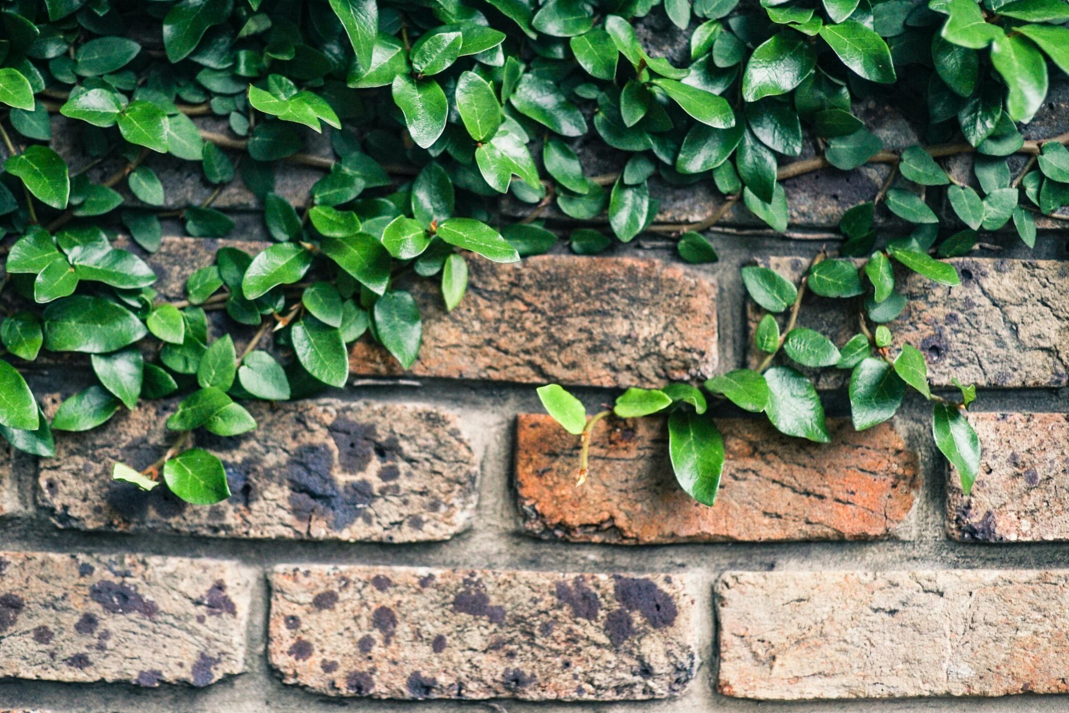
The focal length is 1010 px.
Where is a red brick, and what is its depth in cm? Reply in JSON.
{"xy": [480, 633], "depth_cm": 49.7}
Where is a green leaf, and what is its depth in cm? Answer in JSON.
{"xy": [696, 455], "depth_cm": 48.6}
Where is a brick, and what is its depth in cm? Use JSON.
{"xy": [281, 474], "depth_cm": 49.6}
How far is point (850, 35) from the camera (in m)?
0.482
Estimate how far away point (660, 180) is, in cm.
50.7
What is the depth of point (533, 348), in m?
0.498
